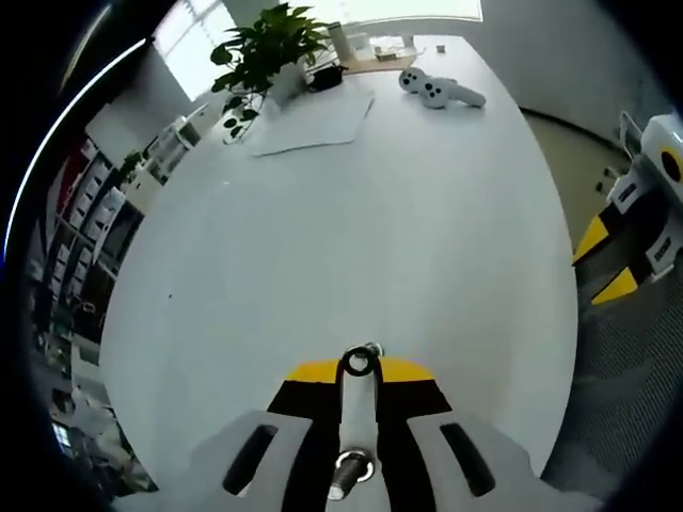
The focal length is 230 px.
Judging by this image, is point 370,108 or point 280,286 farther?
point 370,108

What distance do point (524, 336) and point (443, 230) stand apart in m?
0.138

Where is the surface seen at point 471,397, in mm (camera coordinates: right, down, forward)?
(100, 118, 149)

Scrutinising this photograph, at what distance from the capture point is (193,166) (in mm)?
585

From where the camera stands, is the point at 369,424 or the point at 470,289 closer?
the point at 369,424

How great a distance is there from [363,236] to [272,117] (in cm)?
53.7

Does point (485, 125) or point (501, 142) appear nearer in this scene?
point (501, 142)

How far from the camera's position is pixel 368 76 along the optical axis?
0.518m

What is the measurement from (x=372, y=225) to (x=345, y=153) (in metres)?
0.159

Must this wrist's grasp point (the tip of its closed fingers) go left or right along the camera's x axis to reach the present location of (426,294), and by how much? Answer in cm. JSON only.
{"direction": "right", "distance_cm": 7.0}

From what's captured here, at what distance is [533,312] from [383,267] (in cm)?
16.1

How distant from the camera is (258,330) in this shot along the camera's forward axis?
235mm

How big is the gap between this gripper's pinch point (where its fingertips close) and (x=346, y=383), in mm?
88

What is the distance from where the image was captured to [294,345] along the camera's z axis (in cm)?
21.6

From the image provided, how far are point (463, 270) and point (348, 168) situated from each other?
0.217 m

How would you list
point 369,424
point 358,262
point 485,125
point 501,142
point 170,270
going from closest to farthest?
point 369,424 < point 358,262 < point 501,142 < point 485,125 < point 170,270

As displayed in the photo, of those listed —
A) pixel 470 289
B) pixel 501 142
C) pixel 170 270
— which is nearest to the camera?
pixel 470 289

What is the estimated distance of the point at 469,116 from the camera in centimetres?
30.9

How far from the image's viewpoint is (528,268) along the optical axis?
0.180m

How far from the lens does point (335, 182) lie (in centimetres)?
30.6

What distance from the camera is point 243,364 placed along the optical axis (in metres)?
0.220

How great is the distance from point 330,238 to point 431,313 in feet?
0.464

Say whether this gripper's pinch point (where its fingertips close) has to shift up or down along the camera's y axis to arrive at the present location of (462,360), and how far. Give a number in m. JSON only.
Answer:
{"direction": "down", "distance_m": 0.036}

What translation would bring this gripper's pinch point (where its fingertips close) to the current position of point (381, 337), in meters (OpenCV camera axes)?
(0.027, 0.020, 0.073)

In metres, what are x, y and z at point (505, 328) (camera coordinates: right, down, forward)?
(0.137, 0.062, 0.166)

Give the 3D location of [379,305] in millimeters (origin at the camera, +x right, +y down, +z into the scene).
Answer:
(24, 43, 211)

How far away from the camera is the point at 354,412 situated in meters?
0.170
